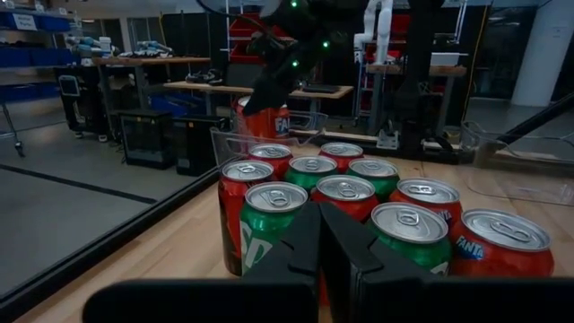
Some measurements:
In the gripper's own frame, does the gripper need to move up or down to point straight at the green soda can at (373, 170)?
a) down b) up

a

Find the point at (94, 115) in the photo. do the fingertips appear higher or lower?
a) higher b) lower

b

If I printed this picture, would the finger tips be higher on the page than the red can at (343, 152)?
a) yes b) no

b

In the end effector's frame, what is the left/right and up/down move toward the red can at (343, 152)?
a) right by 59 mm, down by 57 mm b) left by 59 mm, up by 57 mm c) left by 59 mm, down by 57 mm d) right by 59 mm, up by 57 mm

a

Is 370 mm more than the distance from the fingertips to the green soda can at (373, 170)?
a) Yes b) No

a

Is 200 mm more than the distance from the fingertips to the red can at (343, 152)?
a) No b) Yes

a

